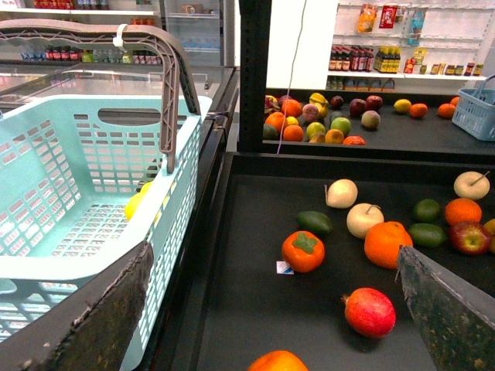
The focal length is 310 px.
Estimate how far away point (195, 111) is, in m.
0.389
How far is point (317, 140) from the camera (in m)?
1.103
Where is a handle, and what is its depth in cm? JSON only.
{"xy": [63, 32], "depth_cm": 28.1}
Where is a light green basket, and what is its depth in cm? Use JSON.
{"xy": [73, 168], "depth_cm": 52.4}
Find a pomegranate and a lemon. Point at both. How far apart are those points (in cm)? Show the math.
Pomegranate: pixel (370, 312), depth ≈ 48.9 cm
Lemon: pixel (128, 208), depth ≈ 45.8 cm
Gap in the image plane ≈ 40.9 cm
Depth gap = 48.9 − 45.8 = 3.1 cm
Straight-line distance = √(gap in the image plane² + depth gap²) = √(40.9² + 3.1²) = 41.0 cm
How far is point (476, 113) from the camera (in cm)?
134.5
